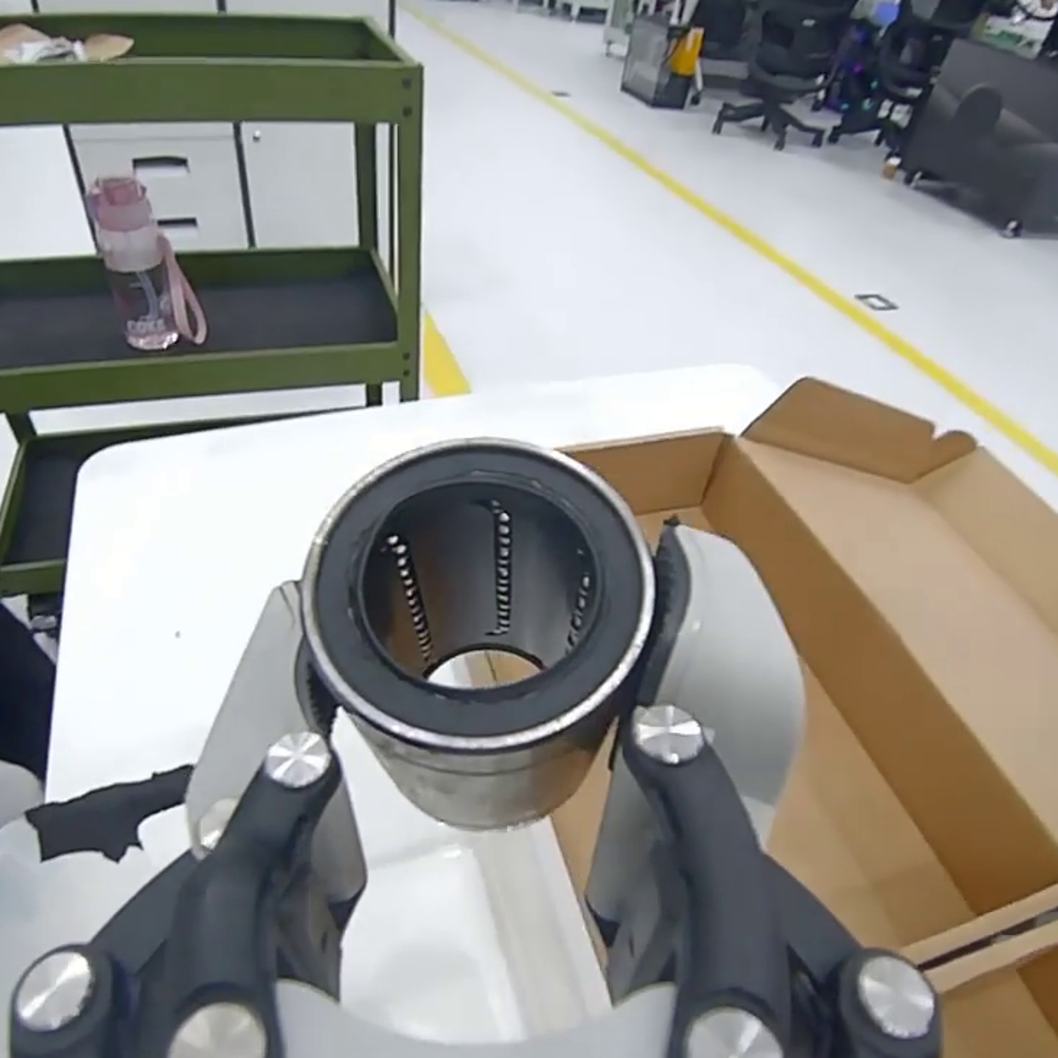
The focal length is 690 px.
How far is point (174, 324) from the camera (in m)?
0.979
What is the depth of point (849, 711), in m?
0.390
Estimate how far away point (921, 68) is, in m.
3.169
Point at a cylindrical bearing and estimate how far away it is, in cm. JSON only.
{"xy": [476, 732], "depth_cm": 9.7}
